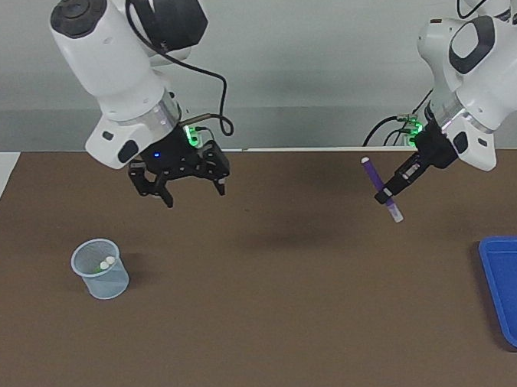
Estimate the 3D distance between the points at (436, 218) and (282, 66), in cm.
95.5
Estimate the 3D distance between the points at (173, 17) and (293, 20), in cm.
112.4
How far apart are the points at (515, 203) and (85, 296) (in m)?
1.008
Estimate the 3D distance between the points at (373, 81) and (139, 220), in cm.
112.3
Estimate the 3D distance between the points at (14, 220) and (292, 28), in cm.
107.4
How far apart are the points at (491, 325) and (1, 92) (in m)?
1.863
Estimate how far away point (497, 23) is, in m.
0.693
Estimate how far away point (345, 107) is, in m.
1.920
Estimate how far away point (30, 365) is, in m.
0.898
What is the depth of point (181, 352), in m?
0.919
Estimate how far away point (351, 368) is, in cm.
90.5
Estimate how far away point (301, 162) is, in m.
1.225
